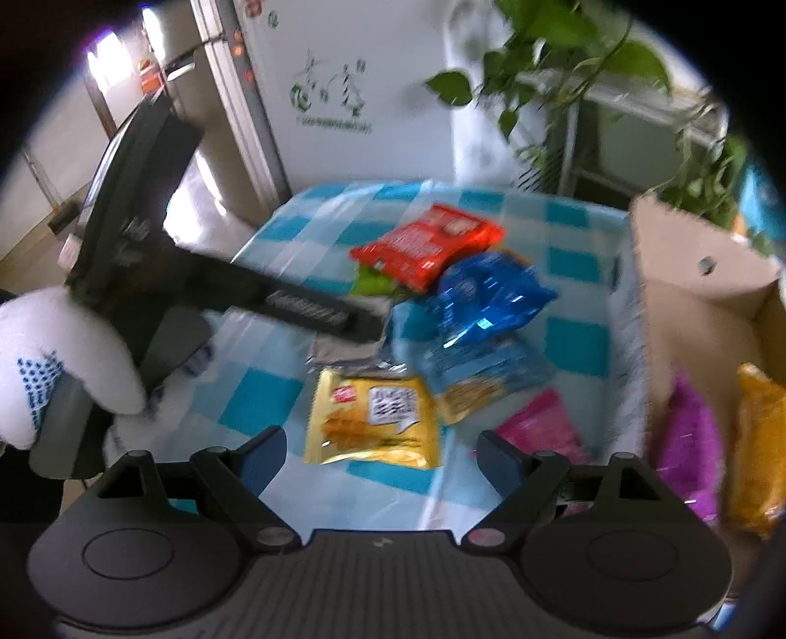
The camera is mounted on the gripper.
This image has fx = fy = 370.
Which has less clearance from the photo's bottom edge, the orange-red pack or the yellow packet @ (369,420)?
the yellow packet

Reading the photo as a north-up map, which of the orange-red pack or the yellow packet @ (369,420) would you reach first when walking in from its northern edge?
the orange-red pack

